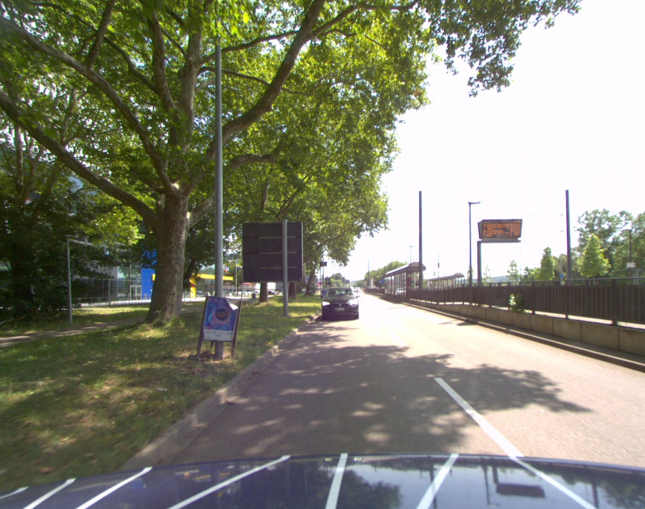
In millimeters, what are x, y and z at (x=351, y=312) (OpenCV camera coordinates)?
(1402, 2729, 14998)

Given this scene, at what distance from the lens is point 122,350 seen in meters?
7.78

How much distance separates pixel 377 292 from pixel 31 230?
45087 mm

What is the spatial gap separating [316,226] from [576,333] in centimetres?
2877

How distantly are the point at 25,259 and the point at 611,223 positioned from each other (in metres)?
79.4

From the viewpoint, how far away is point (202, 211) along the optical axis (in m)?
11.8

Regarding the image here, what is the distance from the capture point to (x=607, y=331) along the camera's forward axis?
624 centimetres

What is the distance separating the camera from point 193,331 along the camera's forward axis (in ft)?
33.1

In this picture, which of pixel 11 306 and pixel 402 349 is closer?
pixel 402 349

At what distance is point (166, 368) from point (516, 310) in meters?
9.35

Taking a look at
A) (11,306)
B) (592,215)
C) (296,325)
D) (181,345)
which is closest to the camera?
(181,345)

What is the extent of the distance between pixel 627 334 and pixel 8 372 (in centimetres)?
1166

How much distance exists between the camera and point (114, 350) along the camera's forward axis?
792cm

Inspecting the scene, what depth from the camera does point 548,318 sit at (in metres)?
8.42

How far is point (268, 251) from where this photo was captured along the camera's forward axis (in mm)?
17718

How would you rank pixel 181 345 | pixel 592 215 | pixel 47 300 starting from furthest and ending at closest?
pixel 592 215
pixel 47 300
pixel 181 345

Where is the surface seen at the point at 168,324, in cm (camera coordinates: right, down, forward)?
(-455, 214, 998)

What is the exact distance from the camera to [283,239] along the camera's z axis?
56.8ft

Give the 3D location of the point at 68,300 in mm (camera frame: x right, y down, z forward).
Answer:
(-14722, 2801, 20068)

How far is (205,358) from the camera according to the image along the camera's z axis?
261 inches

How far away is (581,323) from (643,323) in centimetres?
146

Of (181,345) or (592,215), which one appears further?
(592,215)

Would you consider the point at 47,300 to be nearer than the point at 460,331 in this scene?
No
